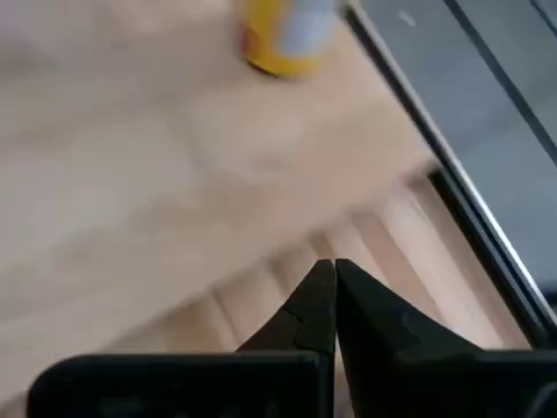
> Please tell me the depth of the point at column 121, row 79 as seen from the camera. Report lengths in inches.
11.0 inches.
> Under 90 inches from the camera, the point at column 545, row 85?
Yep.
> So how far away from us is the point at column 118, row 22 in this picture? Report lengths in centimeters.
34.3 centimeters.
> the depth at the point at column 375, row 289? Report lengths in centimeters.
8.2 centimeters.
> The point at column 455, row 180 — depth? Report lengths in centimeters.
34.9 centimeters.
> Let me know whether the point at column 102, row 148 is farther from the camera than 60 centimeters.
Nope.
